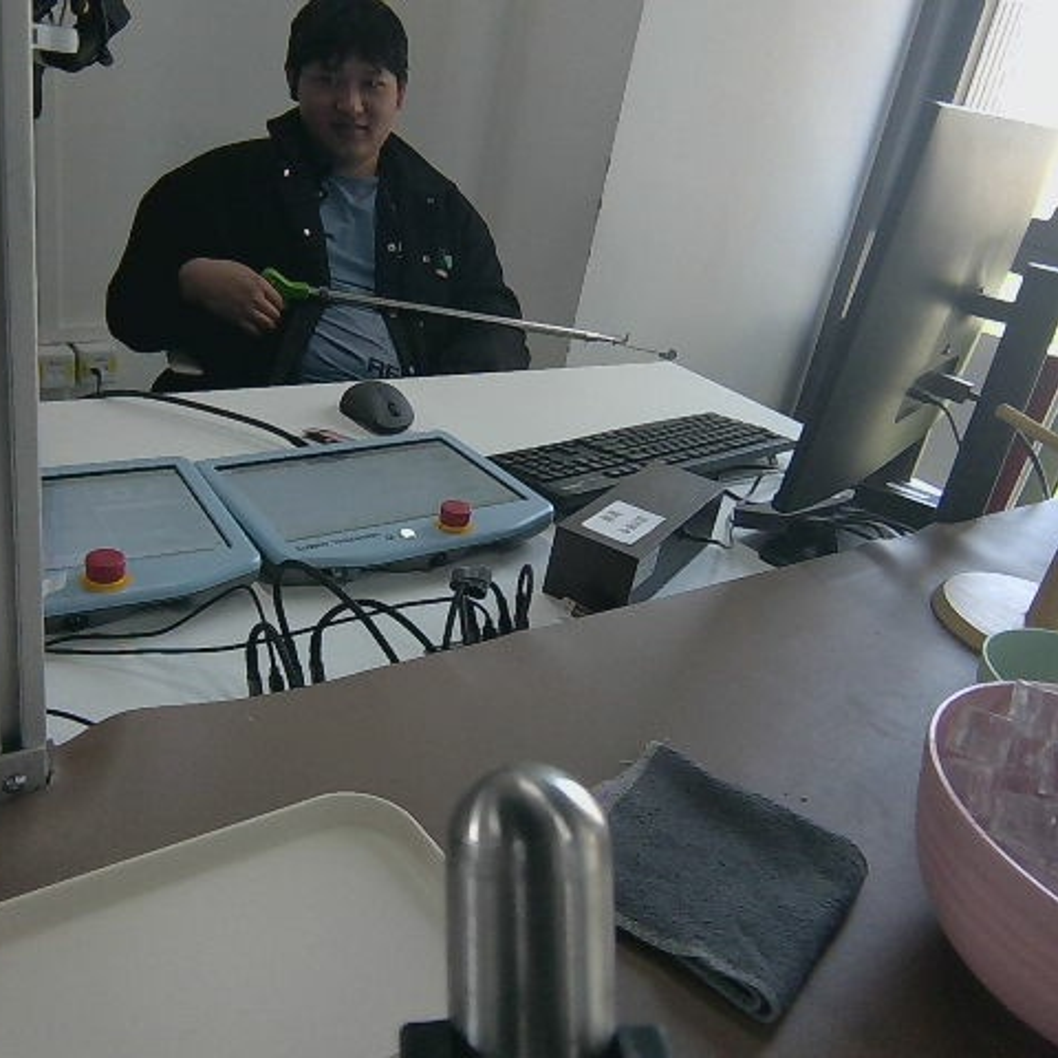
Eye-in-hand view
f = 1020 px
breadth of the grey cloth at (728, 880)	11.6 cm
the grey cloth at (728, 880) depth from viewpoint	47.4 cm
